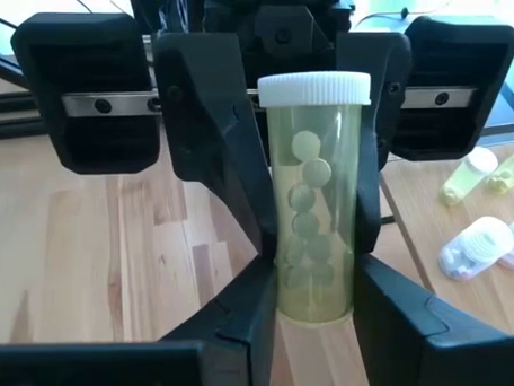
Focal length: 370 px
Up or down from the gripper's aim in the wrist cam: how far to the cap at (334,88)? In millimetres, please. Number only. Count up as positive.
Answer: 51
Is the yellow-green medicine bottle at (479,164) on the left or right of the gripper as seen in the photo?
Answer: right
find the forward offset of the yellow-green medicine bottle at (479,164) from the fingertips along the gripper's axis
In millimetres, please. Number only.
Answer: 210
what's the side-to-side gap from the fingers to the cap at (334,88)
In millimetres, please. Number only. Positive means right.
Answer: 2
How much distance separates the camera from the cap at (334,88)? In millimetres, please. Number only.
Answer: 86
